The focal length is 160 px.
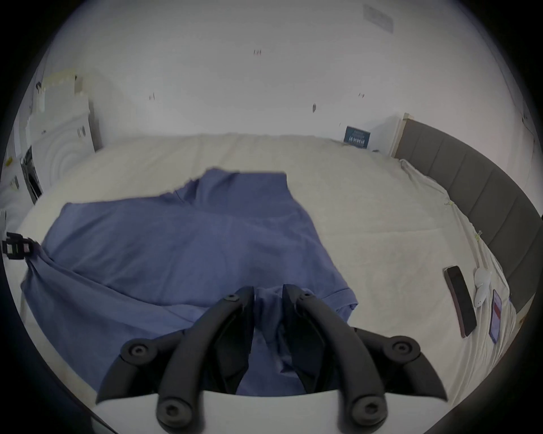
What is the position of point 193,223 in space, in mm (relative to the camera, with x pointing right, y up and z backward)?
(-112, -9, -212)

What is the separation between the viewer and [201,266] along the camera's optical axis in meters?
0.170

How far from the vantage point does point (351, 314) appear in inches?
5.83

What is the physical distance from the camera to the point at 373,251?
219 millimetres

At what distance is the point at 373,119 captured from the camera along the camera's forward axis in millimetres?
755

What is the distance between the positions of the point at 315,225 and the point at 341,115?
86.4 centimetres

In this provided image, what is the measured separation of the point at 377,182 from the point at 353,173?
0.269ft

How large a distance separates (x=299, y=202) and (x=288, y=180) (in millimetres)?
87

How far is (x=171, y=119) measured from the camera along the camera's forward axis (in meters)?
0.739

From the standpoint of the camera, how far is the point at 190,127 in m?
0.782

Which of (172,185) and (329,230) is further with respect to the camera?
(172,185)

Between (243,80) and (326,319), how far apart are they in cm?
98.1

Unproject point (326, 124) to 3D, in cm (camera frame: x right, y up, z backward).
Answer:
(31.9, 54.3, -80.3)

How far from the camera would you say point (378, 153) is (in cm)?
75.5

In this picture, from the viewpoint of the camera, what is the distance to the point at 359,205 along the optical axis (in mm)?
311

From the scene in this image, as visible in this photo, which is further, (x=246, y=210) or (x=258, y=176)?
(x=258, y=176)

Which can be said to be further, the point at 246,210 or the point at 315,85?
the point at 315,85

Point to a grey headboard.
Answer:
[471, 187]

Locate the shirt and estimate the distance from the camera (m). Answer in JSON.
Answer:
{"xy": [182, 241], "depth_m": 0.189}
